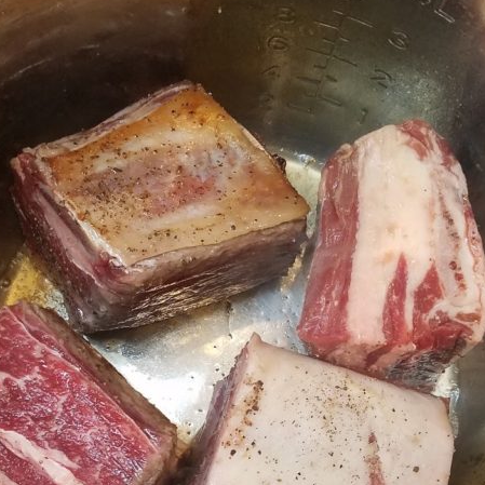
Distance of the raw red short rib near (x=158, y=211) from the lens (cm)? Return JSON. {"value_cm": 36.5}
Estimate how far from the lens the surface at (x=427, y=345) is. Answer in cm. Return JSON. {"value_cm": 36.8}
What's the range from the camera to the surface at (x=474, y=95) (cm)? Return JSON. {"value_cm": 37.4}
What's the distance from my viewpoint to the surface at (x=179, y=216) (cm)? Return JSON. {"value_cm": 36.5}
